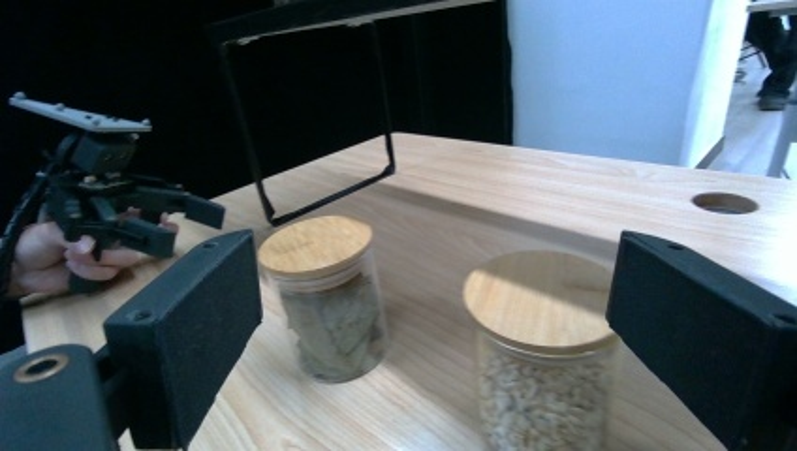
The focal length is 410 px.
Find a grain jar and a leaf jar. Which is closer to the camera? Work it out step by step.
Grain jar: pixel (542, 346), depth ≈ 14.8 cm
Leaf jar: pixel (324, 297), depth ≈ 22.4 cm
Compare the depths: 14.8 < 22.4
Closer to the camera: grain jar
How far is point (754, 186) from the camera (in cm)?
40.6
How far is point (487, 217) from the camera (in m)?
0.422
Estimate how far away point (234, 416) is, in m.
0.239
